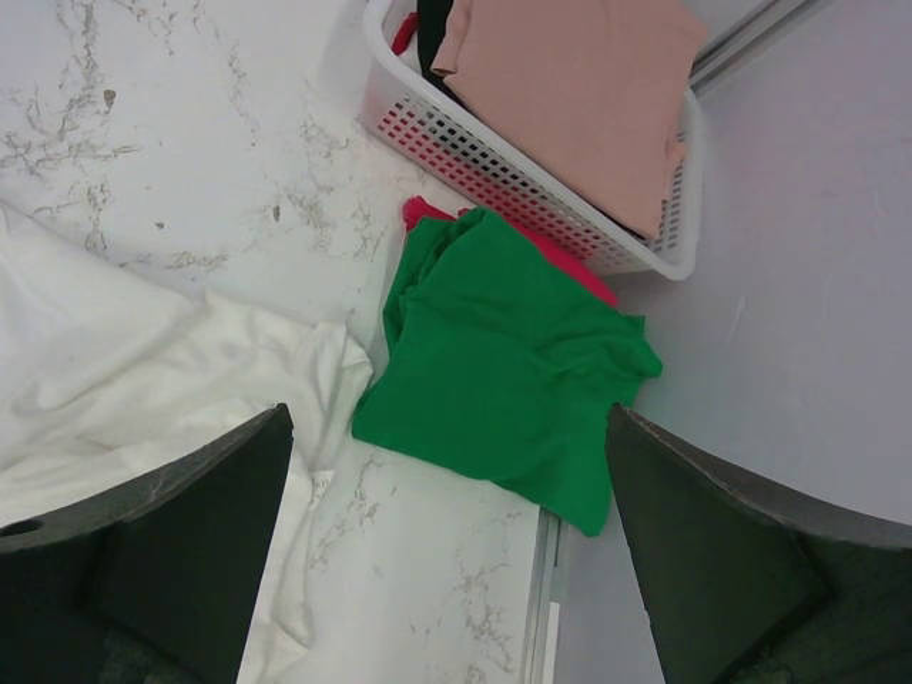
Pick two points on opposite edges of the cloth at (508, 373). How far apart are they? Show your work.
Actual size: about 17.8 cm
Edges: (466, 475), (553, 268)
Size in the image = sqrt((553 - 466)^2 + (475 - 268)^2) = 225 px
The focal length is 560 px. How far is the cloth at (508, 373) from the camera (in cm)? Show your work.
Distance = focal length * actual size / size in the image = 560 * 17.8 / 225 = 44.3 cm
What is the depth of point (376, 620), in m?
0.37
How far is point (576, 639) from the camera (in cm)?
46.7
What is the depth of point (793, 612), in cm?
6.7
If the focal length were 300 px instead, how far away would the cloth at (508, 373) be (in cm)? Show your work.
Distance = focal length * actual size / size in the image = 300 * 17.8 / 225 = 23.7 cm
